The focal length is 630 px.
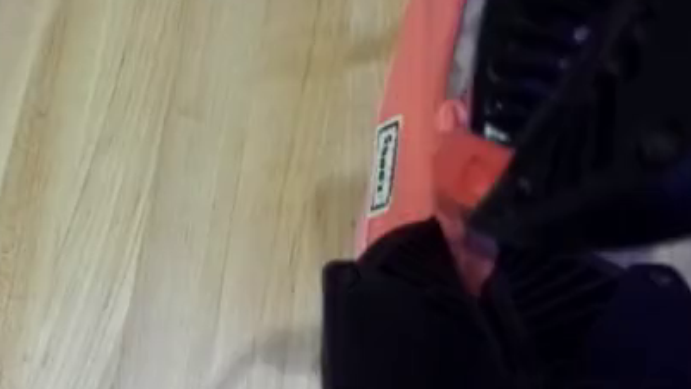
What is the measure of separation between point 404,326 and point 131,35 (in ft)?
0.860

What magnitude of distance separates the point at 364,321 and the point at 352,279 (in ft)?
0.043

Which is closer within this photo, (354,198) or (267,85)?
(354,198)

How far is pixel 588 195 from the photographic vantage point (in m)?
0.102

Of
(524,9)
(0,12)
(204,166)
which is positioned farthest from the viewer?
(0,12)

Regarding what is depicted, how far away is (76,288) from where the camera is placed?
0.982 ft

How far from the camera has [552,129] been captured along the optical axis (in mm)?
112

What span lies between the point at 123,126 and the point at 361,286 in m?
0.214

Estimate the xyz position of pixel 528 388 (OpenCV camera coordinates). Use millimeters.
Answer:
(37, 39, 130)

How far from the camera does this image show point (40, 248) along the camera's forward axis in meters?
0.311

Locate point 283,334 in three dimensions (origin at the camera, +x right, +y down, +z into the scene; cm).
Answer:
(-2.7, 6.1, 27.1)

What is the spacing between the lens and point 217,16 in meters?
0.330

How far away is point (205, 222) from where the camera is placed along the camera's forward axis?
295mm

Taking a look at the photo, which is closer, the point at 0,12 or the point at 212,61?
the point at 212,61

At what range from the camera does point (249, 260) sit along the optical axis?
28.5 cm

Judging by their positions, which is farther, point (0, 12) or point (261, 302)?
point (0, 12)

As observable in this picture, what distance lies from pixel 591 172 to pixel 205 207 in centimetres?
22.3

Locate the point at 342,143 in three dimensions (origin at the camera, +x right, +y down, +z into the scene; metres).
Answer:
(-0.002, -0.024, 0.292)

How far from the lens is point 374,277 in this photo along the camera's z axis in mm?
157

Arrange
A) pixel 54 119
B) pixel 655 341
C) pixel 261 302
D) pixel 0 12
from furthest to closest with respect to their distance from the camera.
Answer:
pixel 0 12 → pixel 54 119 → pixel 261 302 → pixel 655 341

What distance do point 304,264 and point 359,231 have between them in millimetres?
29

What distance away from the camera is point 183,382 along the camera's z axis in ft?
0.899

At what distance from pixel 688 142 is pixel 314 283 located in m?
0.203
